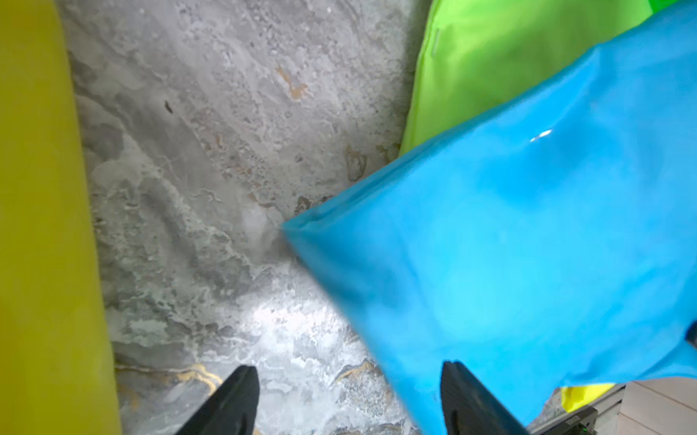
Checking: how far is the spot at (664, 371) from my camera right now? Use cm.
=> It's roughly 20.6 centimetres from the lens.
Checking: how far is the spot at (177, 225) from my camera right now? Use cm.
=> It's roughly 9.8 centimetres from the lens.
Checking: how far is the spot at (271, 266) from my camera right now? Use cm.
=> It's roughly 11.7 centimetres from the lens.
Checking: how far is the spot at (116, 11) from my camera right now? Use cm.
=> It's roughly 8.2 centimetres from the lens.
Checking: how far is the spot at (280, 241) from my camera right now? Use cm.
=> It's roughly 11.8 centimetres from the lens.
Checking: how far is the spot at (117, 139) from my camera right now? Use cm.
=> It's roughly 8.6 centimetres from the lens.
